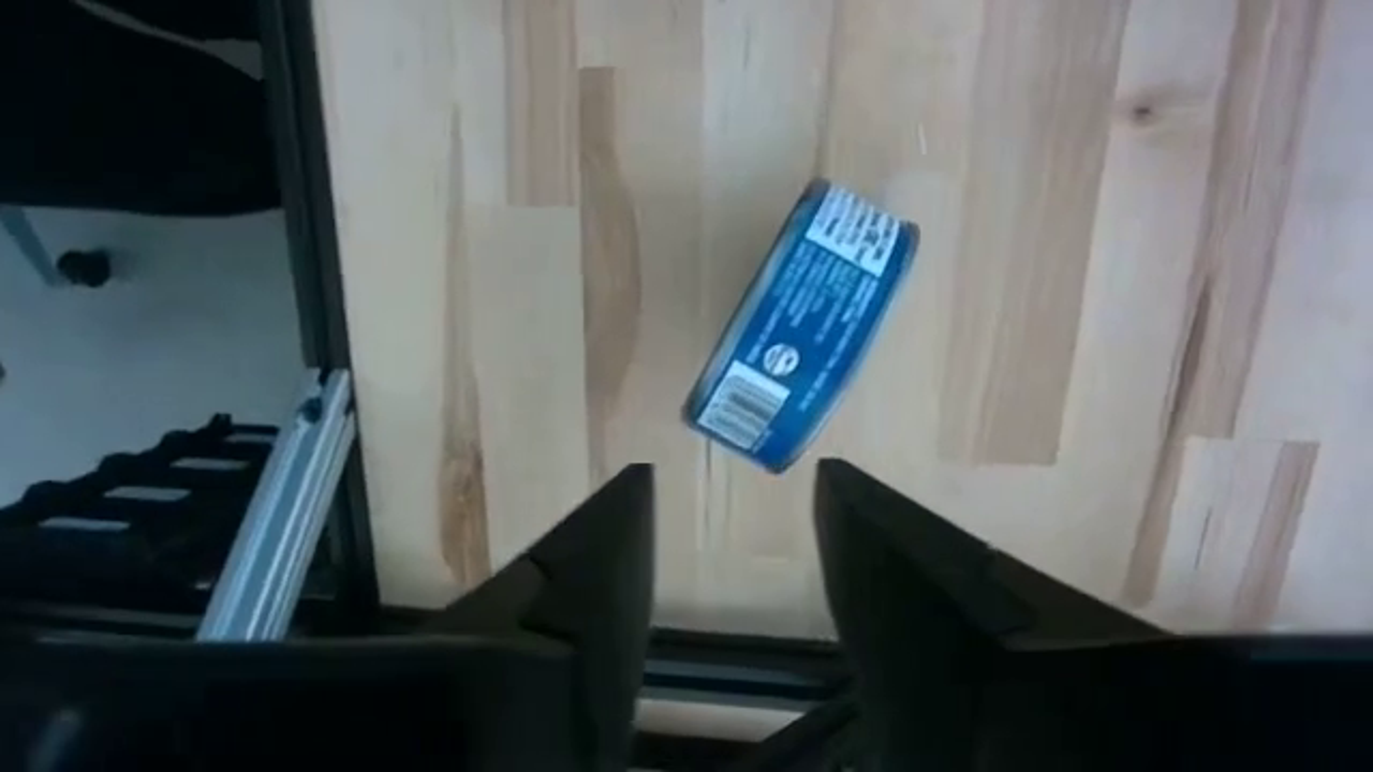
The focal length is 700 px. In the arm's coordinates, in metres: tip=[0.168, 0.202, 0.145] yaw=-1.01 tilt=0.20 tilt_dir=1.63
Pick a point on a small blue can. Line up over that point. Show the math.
Small blue can: at (799, 324)
Where the gripper would land: (775, 386)
Error right in the image ≈ 0.005 m
Error up in the image ≈ 0.016 m
Image right, in the arm's axes = (cos(yaw), sin(yaw)) = (cos(-1.01), sin(-1.01)) = (0.532, -0.847)
Image up, in the arm's axes = (-sin(yaw), cos(yaw)) = (0.847, 0.532)
Move = error right × image right + error up × image up = 0.005 × (0.532, -0.847) + 0.016 × (0.847, 0.532) = (0.016, 0.004) m
Goal = tip + move = (0.168, 0.202) + (0.016, 0.004) = (0.184, 0.206) m
Length of the move = √(0.016² + 0.004²) = 0.016 m
Already lined up (within 0.02 m)? 0.016 < 0.02, so yes
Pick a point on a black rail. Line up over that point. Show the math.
Black rail: at (301, 256)
Where the gripper would land: (775, 386)
Error right in the image ≈ -0.187 m
Error up in the image ≈ 0.024 m
Image right, in the arm's axes = (cos(yaw), sin(yaw)) = (cos(-1.01), sin(-1.01)) = (0.532, -0.847)
Image up, in the arm's axes = (-sin(yaw), cos(yaw)) = (0.847, 0.532)
Move = error right × image right + error up × image up = -0.187 × (0.532, -0.847) + 0.024 × (0.847, 0.532) = (-0.079, 0.171) m
Goal = tip + move = (0.168, 0.202) + (-0.079, 0.171) = (0.089, 0.373) m
Length of the move = √((-0.079)² + 0.171²) = 0.188 m
Already lined up (within 0.02 m)? 0.188 ≥ 0.02, so no
